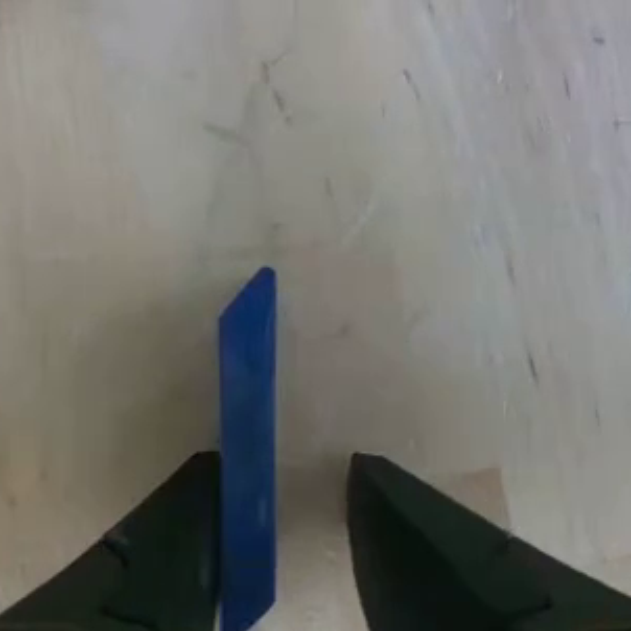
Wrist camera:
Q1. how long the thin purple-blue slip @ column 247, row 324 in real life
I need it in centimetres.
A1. 4.6

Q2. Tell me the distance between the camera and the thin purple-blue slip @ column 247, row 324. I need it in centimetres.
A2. 8.7

